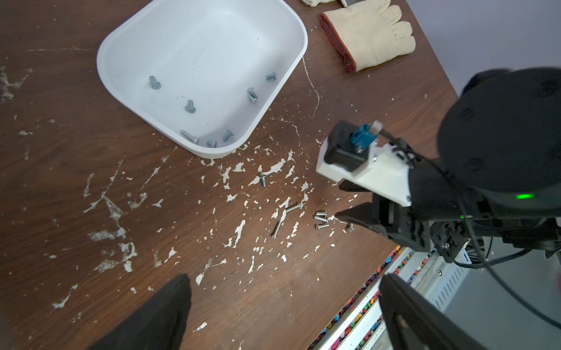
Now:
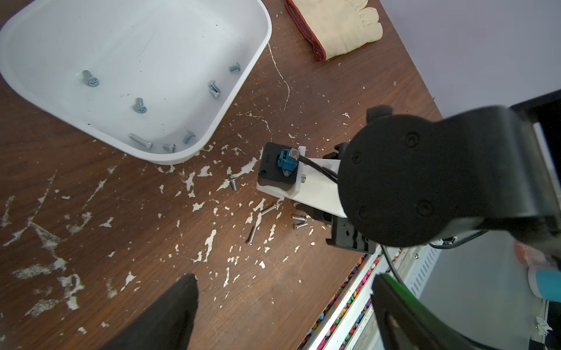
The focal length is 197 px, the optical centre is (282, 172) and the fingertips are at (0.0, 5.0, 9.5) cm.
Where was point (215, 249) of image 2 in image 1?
[243, 238]
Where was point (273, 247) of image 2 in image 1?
[294, 243]
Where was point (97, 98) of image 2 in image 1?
[158, 99]
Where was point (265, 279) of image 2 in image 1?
[286, 272]
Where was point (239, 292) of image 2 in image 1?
[261, 280]
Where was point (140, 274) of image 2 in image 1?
[180, 250]
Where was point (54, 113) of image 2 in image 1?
[131, 108]
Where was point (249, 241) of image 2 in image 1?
[274, 235]
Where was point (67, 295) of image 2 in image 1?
[124, 259]
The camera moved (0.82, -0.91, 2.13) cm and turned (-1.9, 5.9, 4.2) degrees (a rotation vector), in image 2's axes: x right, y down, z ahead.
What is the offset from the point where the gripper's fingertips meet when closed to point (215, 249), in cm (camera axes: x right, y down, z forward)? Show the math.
In image 1: (243, 238)
Lens distortion: small
Without the rotation = (243, 238) rotated by (1.9, -5.9, -4.2) degrees = (227, 236)
Disparity in y = 236 − 249 = -13 px
Pixels from centre = 236 − 172 = 64 px
Depth = (focal length × move down − pixels from centre × move ahead) / disparity = (197 × (-0.91) − 64 × 2.13) / (-13) = (-179.27 − 136.32) / (-13) = -315.59 / (-13) = 24.3 cm
Right of the camera ≈ -8.3 cm
Down from the camera ≈ 8.9 cm
Offset = (right, down, depth) − fingertips = (-8.3, 8.9, 24.3) − (0.0, 5.0, 9.5) = (-8.3, 3.9, 14.8) cm
If I closed now, would that point be between the fingertips? no
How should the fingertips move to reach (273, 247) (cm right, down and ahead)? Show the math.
In image 1: (294, 243)
Lens distortion: small
Without the rotation = (294, 243) rotated by (1.9, -5.9, -4.2) degrees = (279, 235)
Disparity in y = 235 − 247 = -12 px
Pixels from centre = 235 − 172 = 63 px
Depth = (focal length × move down − pixels from centre × move ahead) / disparity = (197 × (-0.91) − 63 × 2.13) / (-12) = (-179.27 − 134.19) / (-12) = -313.46 / (-12) = 26.1 cm
Right of the camera ≈ -1.3 cm
Down from the camera ≈ 9.3 cm
Offset = (right, down, depth) − fingertips = (-1.3, 9.3, 26.1) − (0.0, 5.0, 9.5) = (-1.3, 4.3, 16.6) cm
If I closed now, would that point be between the fingertips? no
